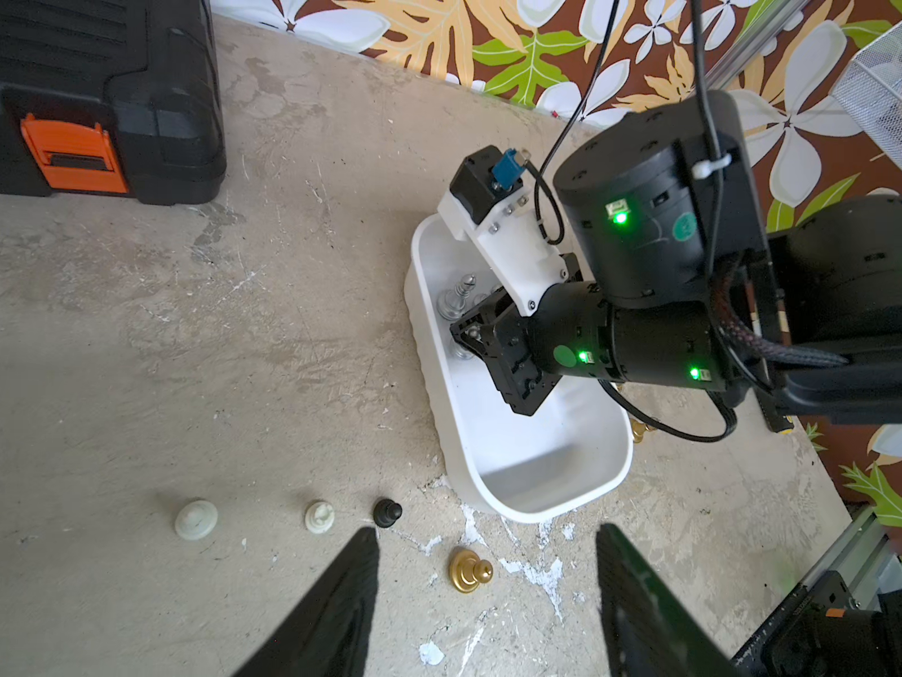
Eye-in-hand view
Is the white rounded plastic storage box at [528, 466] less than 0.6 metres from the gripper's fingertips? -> Yes
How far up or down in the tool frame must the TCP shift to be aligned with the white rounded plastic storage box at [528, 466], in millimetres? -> The up/down move of the end effector in its own frame that lines it up with the white rounded plastic storage box at [528, 466] is 166 millimetres down.
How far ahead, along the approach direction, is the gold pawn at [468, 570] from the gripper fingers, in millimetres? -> The remaining forward travel before the fingers are even with the gold pawn at [468, 570] is 107 millimetres.
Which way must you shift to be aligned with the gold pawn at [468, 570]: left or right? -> Relative to my fingers, the gold pawn at [468, 570] is on my left.
